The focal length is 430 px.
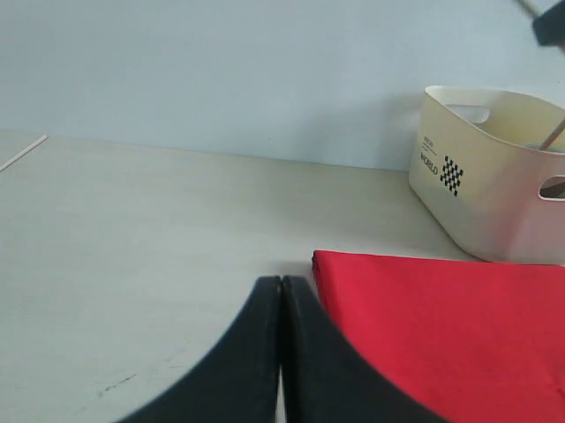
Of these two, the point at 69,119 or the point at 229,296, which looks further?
the point at 69,119

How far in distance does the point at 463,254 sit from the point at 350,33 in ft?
1.053

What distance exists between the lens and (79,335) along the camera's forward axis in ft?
1.154

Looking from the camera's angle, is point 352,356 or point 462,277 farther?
point 462,277

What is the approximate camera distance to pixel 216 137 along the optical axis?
67.6 centimetres

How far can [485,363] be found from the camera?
1.173 feet

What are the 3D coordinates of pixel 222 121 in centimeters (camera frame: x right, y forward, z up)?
(-8.9, 66.1, 10.8)

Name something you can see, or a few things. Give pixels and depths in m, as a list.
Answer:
- label [451,176]: 0.523 m

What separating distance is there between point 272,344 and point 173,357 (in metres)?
0.290

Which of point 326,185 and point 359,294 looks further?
point 326,185

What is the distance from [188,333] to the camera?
14.34 inches

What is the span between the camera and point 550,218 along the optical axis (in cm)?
46.0

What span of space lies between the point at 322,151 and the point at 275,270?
28.7 centimetres

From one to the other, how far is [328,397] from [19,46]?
70.0 cm

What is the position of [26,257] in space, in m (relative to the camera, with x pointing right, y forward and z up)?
(-0.248, 0.428, -0.064)

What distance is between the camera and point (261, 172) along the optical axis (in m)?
0.652

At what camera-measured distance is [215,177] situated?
0.619 meters

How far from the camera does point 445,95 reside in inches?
24.51
